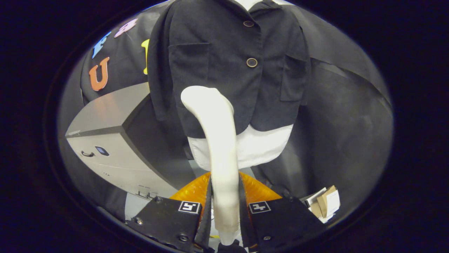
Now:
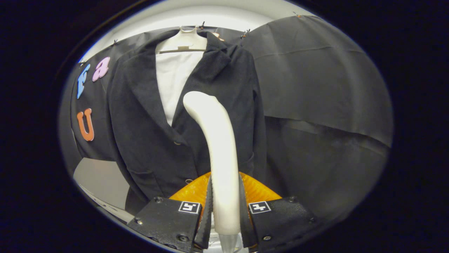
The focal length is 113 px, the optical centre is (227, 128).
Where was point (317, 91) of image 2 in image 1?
out of view
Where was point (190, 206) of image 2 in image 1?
on the gripper
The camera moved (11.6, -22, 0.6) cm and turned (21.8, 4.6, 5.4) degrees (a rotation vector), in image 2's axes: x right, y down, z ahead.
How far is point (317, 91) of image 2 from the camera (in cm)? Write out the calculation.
Same point in image 1: out of view, so can't triangulate
Estimated depth: about 28.6 cm
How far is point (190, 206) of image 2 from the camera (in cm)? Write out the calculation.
Same point in image 1: it moves with the camera, so can't triangulate
Estimated depth: about 5.6 cm
